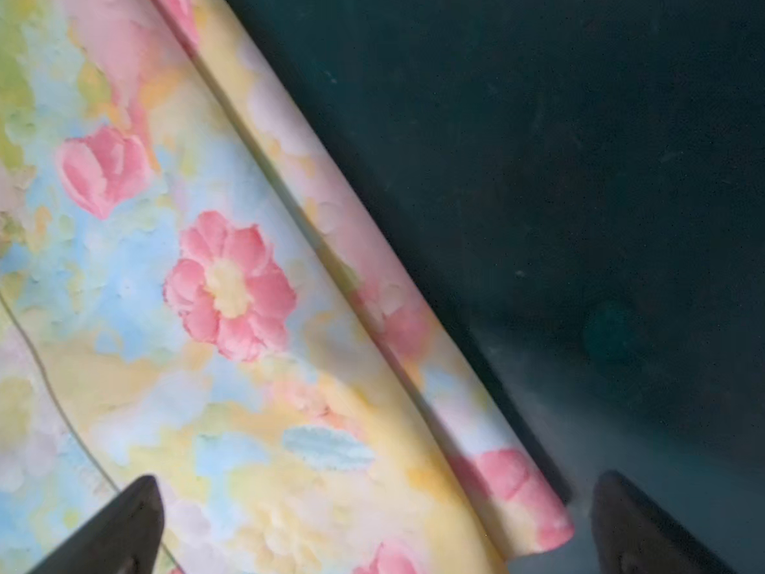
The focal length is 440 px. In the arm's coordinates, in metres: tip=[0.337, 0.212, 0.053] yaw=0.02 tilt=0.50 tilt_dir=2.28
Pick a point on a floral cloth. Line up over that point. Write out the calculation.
Floral cloth: pixel (18, 227)
Going straight down, the gripper lands at: (395, 446)
Offset right in the picture ~ -0.145 m
Offset up in the picture ~ 0.056 m
Picture right, in the arm's axes = (cos(yaw), sin(yaw)) = (cos(0.02), sin(0.02)) = (1.000, 0.020)
Picture up, in the arm's axes = (-sin(yaw), cos(yaw)) = (-0.020, 1.000)
Move = offset right * picture right + offset up * picture up = -0.145 * (1.000, 0.020) + 0.056 * (-0.020, 1.000) = (-0.146, 0.053) m
New position = tip + move = (0.337, 0.212) + (-0.146, 0.053) = (0.191, 0.265) m
Length of the move = sqrt((-0.146)**2 + 0.053**2) = 0.155 m
Lined up already (within 0.02 m)? 0.155 >= 0.02, so no
